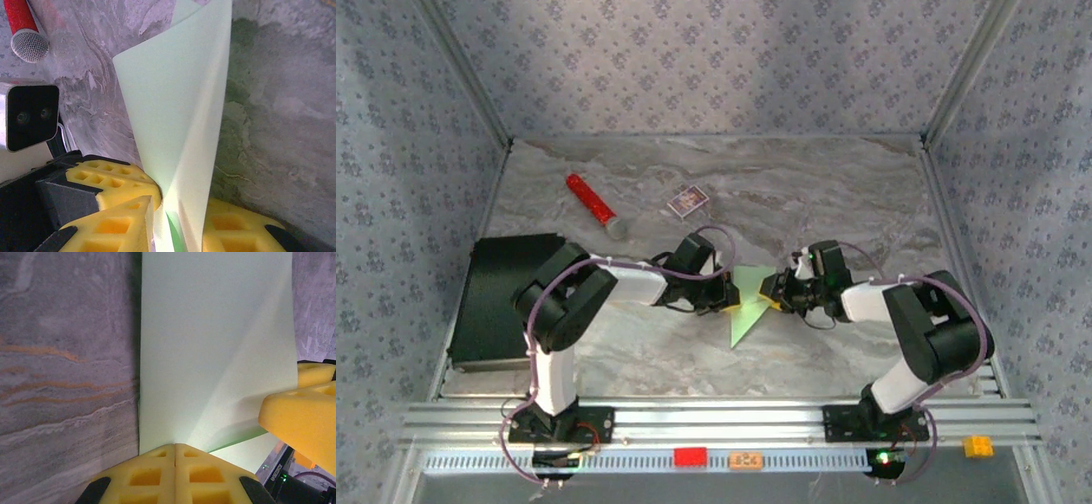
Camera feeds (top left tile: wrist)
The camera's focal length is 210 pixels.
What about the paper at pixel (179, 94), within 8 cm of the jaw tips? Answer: Yes.
